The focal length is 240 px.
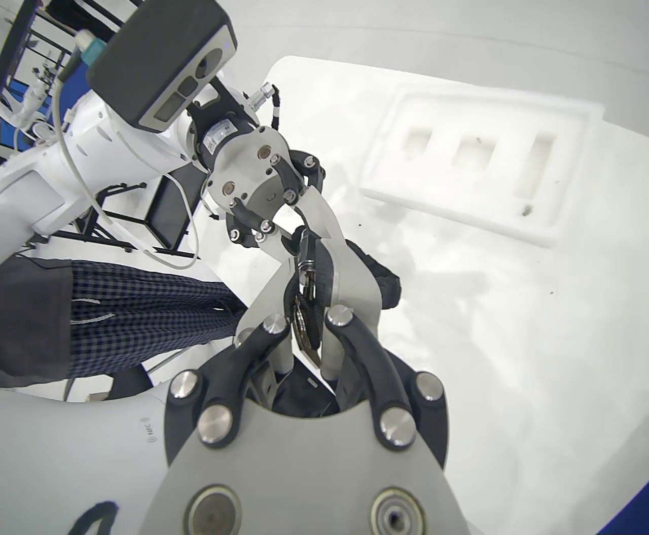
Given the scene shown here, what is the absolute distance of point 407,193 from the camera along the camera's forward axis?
1.305 feet

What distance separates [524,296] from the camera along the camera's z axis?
331 millimetres

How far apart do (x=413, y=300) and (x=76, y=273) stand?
84.9 centimetres

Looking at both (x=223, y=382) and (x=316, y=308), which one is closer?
(x=223, y=382)

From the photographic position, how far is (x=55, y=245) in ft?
8.509

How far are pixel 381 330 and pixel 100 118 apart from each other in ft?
1.513

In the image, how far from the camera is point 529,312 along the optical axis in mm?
326

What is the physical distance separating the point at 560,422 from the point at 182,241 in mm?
1323

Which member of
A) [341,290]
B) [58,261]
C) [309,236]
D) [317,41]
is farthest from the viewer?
[317,41]

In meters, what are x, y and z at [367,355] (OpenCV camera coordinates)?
(0.016, 0.030, 0.075)

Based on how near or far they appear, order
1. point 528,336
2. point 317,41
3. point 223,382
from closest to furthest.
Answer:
point 223,382
point 528,336
point 317,41

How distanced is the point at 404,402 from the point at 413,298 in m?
0.371

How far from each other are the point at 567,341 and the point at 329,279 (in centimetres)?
40.2

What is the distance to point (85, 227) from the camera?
795mm

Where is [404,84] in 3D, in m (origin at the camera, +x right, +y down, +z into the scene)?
(0.160, -0.313, 0.416)

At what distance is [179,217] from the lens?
1069mm

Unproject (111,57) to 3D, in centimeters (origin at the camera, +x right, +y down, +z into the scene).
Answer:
(-8.5, -8.5, 9.3)

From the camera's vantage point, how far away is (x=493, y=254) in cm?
35.7

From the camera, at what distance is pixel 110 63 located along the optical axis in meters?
0.094

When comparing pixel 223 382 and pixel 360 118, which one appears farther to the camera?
pixel 360 118

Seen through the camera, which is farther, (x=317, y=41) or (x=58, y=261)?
(x=317, y=41)

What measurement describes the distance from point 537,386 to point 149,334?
0.994 metres

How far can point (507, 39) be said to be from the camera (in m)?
0.899
